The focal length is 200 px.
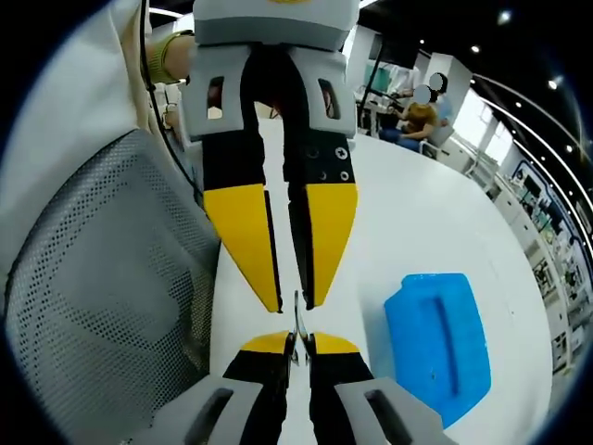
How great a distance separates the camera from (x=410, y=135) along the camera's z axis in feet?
5.307

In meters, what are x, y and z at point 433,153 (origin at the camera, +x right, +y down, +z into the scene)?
(1.457, -0.899, 1.630)

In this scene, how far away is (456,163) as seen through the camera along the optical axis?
83.94 inches

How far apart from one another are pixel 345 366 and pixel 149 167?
0.194 meters

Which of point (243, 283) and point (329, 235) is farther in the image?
point (243, 283)

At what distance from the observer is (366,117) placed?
2.048 metres

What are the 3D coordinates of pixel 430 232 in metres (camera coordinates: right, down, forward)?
(0.249, -0.007, 0.313)

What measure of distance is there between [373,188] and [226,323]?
342mm

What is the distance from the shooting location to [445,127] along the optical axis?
4.769ft

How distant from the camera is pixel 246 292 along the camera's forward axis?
187 mm

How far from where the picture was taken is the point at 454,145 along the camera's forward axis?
2115 mm

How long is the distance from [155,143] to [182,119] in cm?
12.2

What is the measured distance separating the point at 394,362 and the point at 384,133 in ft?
7.174

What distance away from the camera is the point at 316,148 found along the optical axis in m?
0.070

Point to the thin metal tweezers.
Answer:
(297, 320)

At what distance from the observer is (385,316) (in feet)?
0.639

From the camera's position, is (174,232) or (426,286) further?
(426,286)

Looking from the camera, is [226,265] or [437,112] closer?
[226,265]
